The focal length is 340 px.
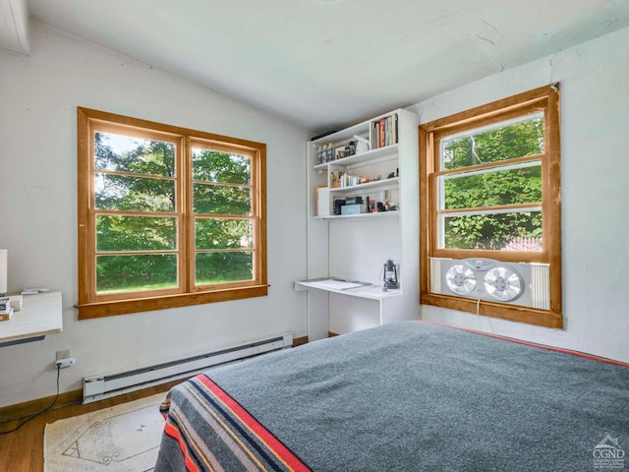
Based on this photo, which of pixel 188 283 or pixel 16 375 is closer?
pixel 16 375

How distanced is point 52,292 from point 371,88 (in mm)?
2867

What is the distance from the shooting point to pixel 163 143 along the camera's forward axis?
2990 mm

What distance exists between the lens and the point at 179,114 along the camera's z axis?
2998 millimetres

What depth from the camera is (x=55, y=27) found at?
2.46 metres

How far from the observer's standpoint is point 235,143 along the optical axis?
330cm

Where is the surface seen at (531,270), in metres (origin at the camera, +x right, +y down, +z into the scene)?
(1.50, 0.24, 2.32)

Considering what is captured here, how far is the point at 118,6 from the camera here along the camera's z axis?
2.17 m

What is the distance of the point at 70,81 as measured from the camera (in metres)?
2.53

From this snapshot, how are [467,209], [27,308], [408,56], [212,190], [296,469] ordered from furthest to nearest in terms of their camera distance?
[212,190] → [467,209] → [408,56] → [27,308] → [296,469]

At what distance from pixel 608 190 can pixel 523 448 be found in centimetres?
186

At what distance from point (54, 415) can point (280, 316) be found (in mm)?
1947

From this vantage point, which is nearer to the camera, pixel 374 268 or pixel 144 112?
pixel 144 112

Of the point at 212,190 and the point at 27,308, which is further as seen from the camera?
the point at 212,190

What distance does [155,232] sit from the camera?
293cm

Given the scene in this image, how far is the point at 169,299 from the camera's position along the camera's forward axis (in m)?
2.91

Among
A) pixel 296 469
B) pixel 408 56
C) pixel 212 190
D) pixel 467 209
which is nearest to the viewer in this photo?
pixel 296 469

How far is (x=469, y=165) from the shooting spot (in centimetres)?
276

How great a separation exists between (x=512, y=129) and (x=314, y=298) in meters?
2.49

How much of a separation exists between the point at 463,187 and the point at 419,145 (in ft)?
1.81

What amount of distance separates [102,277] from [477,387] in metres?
2.74

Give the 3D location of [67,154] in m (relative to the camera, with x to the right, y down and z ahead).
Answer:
(-1.85, -0.61, 2.51)

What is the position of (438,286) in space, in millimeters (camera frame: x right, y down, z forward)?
(1069, 435, 2885)
